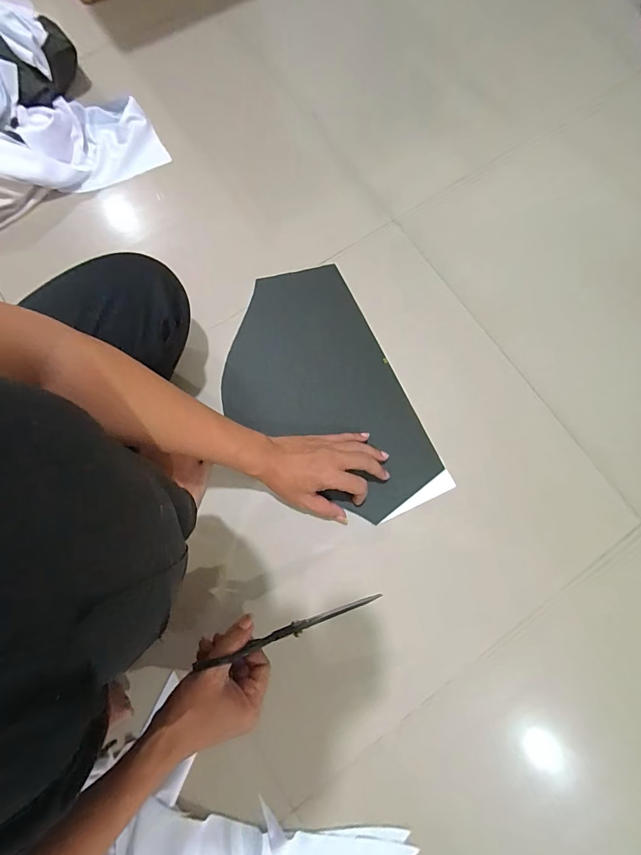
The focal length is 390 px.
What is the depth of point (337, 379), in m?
0.579
